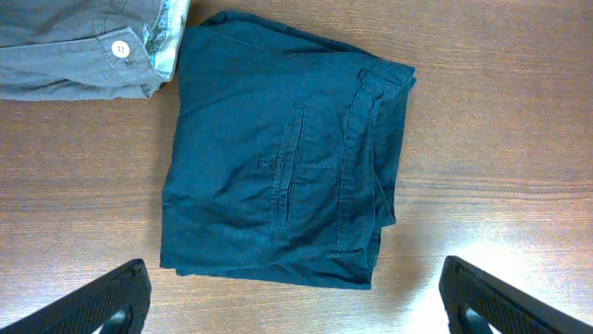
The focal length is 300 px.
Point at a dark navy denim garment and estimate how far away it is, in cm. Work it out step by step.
Location: (279, 190)
Opposite edges: (270, 280), (301, 31)
Span in the image = sqrt((301 - 270)^2 + (280 - 31)^2) = 251 px
True span: about 28.7 cm
Distance from the camera = focal length * true span / span in the image = 300 * 28.7 / 251 = 34.3 cm
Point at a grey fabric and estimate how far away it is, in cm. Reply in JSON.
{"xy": [60, 65], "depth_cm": 27.5}
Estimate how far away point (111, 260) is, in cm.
32.5
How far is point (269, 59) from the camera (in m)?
0.303
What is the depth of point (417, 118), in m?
0.387
